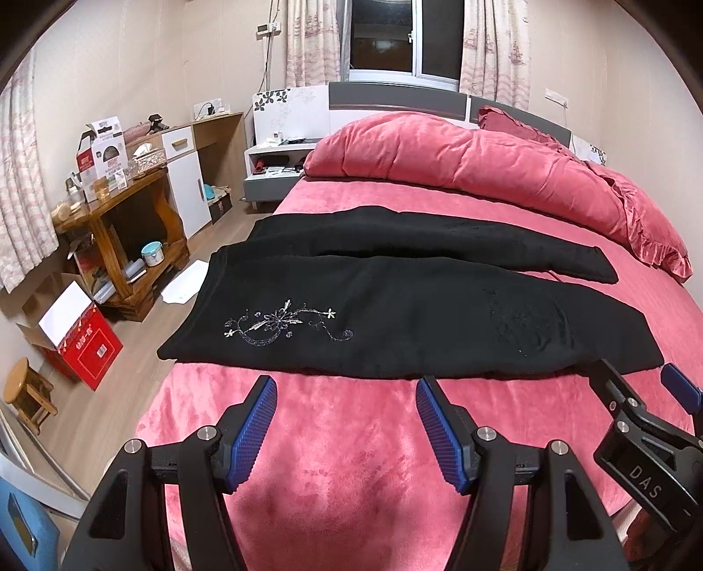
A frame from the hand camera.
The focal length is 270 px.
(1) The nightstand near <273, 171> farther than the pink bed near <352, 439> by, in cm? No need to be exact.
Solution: 135 centimetres
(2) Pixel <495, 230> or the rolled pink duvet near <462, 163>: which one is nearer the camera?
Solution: Pixel <495, 230>
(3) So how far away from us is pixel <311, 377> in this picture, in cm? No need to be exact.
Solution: 27 centimetres
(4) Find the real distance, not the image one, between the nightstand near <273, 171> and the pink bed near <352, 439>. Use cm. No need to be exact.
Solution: 175 centimetres
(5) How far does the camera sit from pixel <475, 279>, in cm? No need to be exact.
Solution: 36 centimetres
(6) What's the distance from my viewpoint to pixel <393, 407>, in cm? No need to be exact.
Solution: 24 centimetres
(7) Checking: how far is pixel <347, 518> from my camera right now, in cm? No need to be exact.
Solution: 16 centimetres
